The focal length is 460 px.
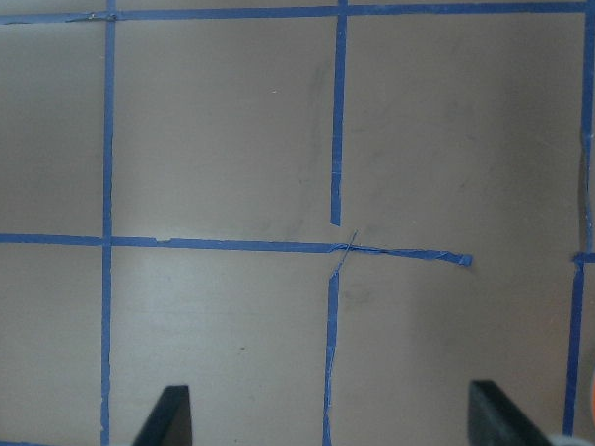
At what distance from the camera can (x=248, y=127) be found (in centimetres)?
47.0

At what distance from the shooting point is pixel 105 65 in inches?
19.00

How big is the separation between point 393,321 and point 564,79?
0.938 feet

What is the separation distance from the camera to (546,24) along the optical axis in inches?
17.31

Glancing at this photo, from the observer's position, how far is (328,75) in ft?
1.51

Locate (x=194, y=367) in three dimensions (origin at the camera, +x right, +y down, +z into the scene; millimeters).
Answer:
(-110, 155, 485)

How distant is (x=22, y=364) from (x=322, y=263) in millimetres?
355

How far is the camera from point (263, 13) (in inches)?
18.28

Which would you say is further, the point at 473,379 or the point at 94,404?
the point at 94,404

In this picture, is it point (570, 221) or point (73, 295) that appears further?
point (73, 295)

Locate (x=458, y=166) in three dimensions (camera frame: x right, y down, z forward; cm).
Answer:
(15.8, -5.5, 45.2)

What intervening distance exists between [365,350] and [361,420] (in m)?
0.07

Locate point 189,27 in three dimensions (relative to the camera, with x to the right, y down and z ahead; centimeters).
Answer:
(-11.1, -20.2, 47.3)

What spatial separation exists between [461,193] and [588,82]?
0.514 ft

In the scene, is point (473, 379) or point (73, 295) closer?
point (473, 379)

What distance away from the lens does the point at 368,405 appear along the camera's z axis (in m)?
0.47

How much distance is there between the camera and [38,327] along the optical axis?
500 millimetres

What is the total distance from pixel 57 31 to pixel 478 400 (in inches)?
21.03

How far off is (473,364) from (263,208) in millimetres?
263

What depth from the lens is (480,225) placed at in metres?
0.45

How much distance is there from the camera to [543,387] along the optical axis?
451 millimetres
